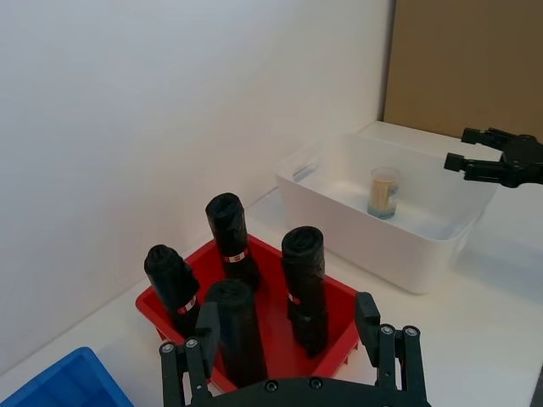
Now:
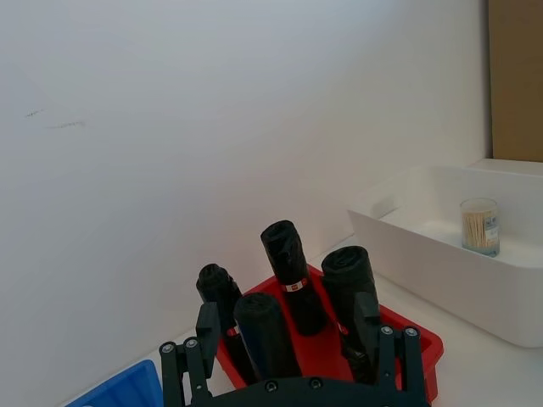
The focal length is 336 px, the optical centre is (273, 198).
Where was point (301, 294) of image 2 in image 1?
[243, 264]
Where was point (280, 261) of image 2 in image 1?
[226, 236]
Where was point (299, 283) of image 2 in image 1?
[242, 254]
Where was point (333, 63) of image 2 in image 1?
[265, 16]
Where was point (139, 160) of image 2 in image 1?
[46, 119]
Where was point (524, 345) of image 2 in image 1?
[416, 291]
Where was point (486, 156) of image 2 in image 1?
[378, 118]
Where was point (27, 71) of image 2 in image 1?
out of view
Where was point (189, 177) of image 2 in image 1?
[110, 139]
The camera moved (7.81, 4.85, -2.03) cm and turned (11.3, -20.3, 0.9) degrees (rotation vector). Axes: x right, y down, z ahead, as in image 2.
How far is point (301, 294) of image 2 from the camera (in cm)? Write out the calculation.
Match in image 1: (243, 264)
Lens distortion: small
Corrected for the turn = (243, 264) rotated by (-11.3, 20.3, -0.9) degrees = (368, 340)
Shift in x = 368 - 301 = 67 px
Pixels from centre = 368 - 273 = 95 px
Depth = (focal length * move right - pixels from centre * move ahead) / shift = (336 * 7.81 - 95 * (-2.03)) / 67 = (2624.16 - (-192.85)) / 67 = 2817.01 / 67 = 42.0 cm
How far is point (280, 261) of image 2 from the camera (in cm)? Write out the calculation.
Match in image 1: (226, 236)
Lens distortion: small
Corrected for the turn = (226, 236) rotated by (-11.3, 20.3, -0.9) degrees = (349, 307)
Shift in x = 349 - 280 = 69 px
Pixels from centre = 349 - 273 = 76 px
Depth = (focal length * move right - pixels from centre * move ahead) / shift = (336 * 7.81 - 76 * (-2.03)) / 69 = (2624.16 - (-154.28)) / 69 = 2778.44 / 69 = 40.3 cm
